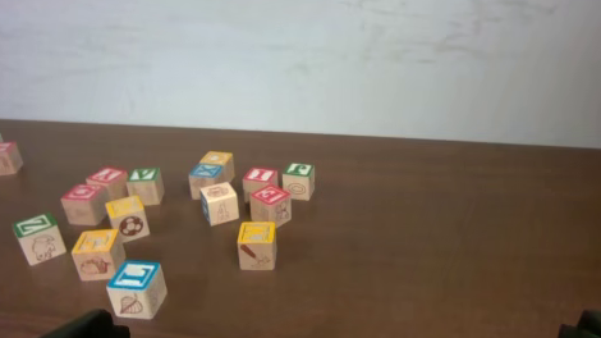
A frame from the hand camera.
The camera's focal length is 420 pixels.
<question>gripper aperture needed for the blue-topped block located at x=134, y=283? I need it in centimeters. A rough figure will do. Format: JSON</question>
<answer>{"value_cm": 4}</answer>
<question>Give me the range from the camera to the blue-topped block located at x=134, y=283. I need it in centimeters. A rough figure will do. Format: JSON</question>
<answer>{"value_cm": 31}</answer>
